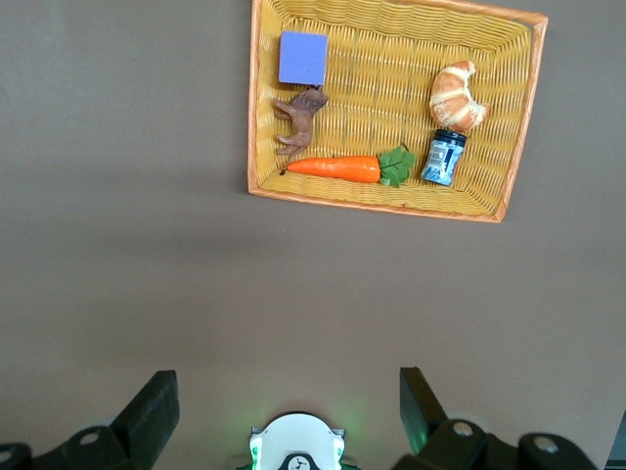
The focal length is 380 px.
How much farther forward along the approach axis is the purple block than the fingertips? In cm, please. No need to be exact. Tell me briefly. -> Still 36 cm.
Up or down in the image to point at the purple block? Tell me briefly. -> That's a move up.
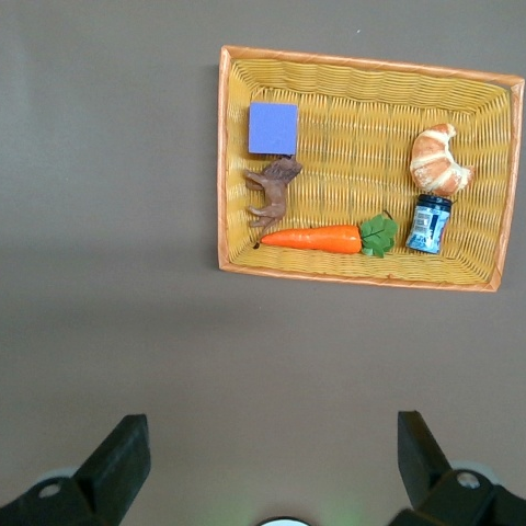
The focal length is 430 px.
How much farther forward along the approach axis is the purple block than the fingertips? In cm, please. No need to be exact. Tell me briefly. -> Still 39 cm.
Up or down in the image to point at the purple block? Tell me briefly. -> That's a move up.
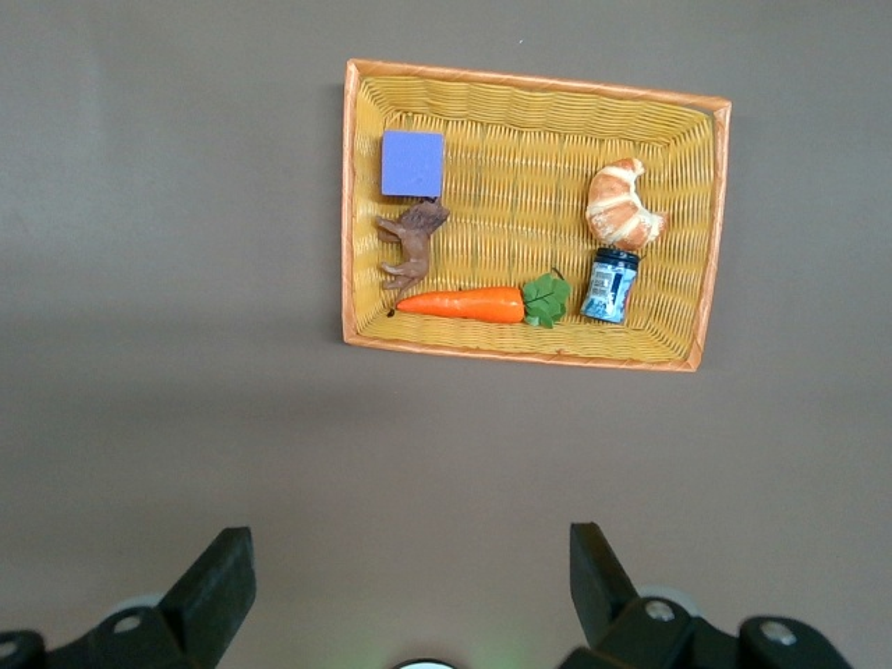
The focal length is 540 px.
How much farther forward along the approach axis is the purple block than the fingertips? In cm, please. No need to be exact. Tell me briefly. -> Still 40 cm.
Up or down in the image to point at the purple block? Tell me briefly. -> That's a move up.
